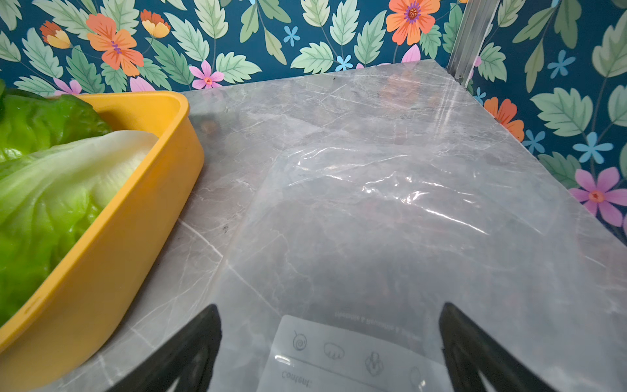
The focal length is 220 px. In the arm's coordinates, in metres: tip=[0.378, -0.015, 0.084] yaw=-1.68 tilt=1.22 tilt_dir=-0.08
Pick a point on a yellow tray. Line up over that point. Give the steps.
Yellow tray: pixel (68, 319)
Spot straight below the gripper: (332, 348)
Offset right in the picture ≈ -0.145 m
Offset up in the picture ≈ 0.006 m
Picture right, in the arm's axes = (cos(yaw), sin(yaw)) = (cos(-1.68), sin(-1.68)) = (-0.109, -0.994)
Picture up, in the arm's axes = (-sin(yaw), cos(yaw)) = (0.994, -0.109)
Move = offset right × picture right + offset up × picture up = -0.145 × (-0.109, -0.994) + 0.006 × (0.994, -0.109) = (0.022, 0.143) m
Target = tip + move = (0.378, -0.015) + (0.022, 0.143) = (0.400, 0.128) m
Length of the move = √(0.022² + 0.143²) = 0.145 m
Lined up before the move (within 0.02 m)? 0.145 ≥ 0.02, so no
